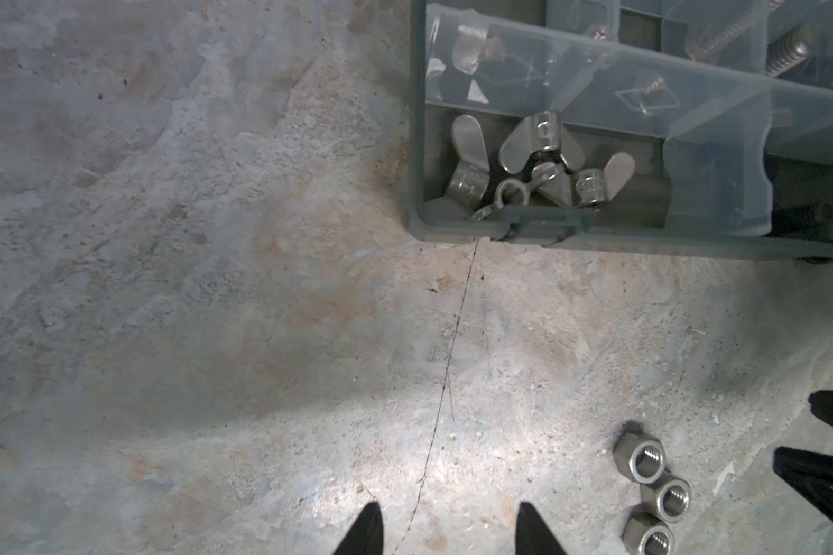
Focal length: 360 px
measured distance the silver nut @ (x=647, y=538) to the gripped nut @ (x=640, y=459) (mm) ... 43
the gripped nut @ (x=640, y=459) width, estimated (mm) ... 28
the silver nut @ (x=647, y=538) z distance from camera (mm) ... 204
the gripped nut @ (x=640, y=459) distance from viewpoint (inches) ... 8.0
